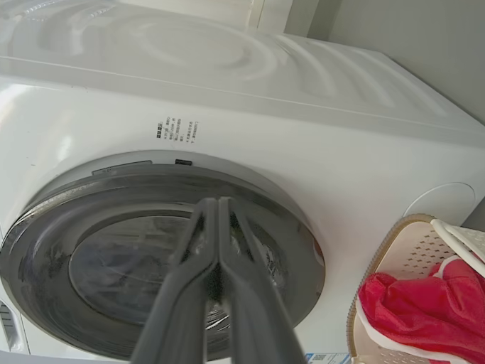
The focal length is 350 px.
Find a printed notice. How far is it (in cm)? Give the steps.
Pixel: (177, 129)
Edge pixels: (156, 126), (197, 132)
Span in the image = sqrt((197 - 156)^2 + (132 - 126)^2) = 41 px
Real span ≈ 4.9 cm
Distance from the camera = focal length * real span / span in the image = 350 * 4.9 / 41 = 41.8 cm
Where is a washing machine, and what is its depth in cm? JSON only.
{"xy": [82, 112], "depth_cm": 40.9}
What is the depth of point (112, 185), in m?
0.411
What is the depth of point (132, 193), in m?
0.413
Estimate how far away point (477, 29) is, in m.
0.596
